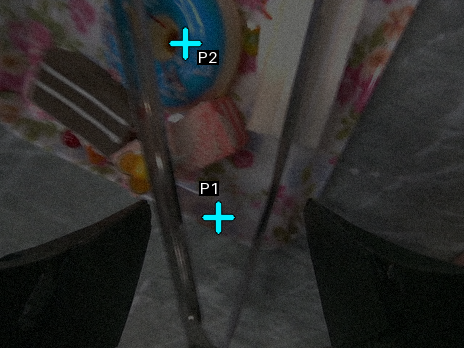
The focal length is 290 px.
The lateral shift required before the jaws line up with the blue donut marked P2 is two centimetres left.
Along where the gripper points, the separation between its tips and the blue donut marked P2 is four centimetres.
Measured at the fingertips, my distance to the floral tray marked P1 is three centimetres.
